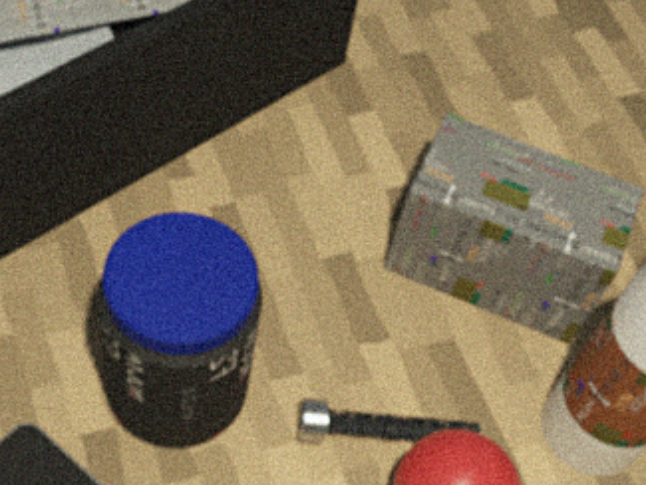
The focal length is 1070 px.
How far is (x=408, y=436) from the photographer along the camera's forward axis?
0.597m

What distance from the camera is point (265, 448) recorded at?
1.956 feet

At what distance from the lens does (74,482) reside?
56.1 cm

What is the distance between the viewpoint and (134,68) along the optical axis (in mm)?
602

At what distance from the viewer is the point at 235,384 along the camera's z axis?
550 millimetres

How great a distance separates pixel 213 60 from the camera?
2.138 ft

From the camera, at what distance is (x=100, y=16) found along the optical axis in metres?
0.708

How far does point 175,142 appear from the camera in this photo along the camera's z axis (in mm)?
686

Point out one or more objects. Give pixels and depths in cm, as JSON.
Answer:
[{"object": "bolt", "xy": [368, 424], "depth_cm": 59.4}]

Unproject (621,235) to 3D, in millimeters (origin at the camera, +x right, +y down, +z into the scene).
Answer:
(165, -3, 609)

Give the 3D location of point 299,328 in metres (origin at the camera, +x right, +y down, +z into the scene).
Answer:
(-0.015, 0.052, 0.642)
